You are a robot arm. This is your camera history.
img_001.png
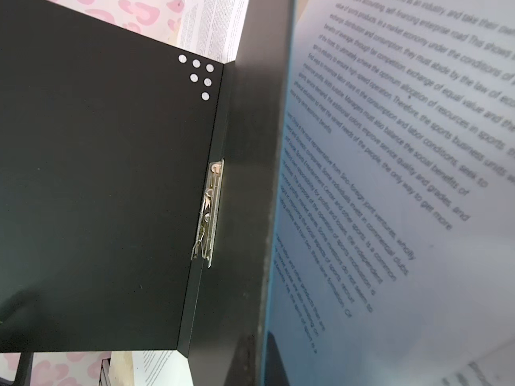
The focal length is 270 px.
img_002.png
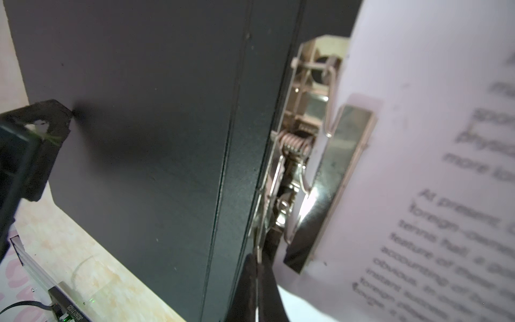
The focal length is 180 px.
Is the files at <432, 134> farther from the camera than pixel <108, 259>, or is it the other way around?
pixel <108, 259>
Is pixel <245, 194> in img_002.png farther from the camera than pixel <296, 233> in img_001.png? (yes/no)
no
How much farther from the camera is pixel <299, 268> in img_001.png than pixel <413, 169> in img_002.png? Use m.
0.120 m
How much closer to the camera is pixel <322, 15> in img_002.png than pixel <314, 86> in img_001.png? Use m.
0.130 m
